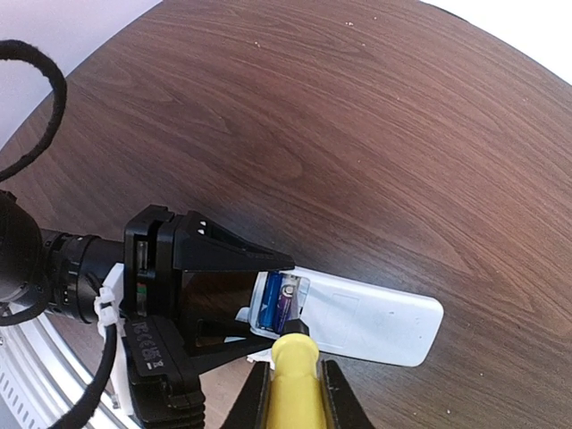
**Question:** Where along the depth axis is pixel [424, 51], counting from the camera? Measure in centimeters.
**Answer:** about 35.5 cm

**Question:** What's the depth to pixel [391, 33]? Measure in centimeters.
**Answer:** about 37.1 cm

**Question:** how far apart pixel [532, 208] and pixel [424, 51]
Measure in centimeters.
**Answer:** about 25.4 cm

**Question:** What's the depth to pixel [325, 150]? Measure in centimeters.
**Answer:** about 28.8 cm

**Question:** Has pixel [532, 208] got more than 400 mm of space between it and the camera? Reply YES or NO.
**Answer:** NO

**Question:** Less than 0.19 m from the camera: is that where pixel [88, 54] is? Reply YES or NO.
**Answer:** NO

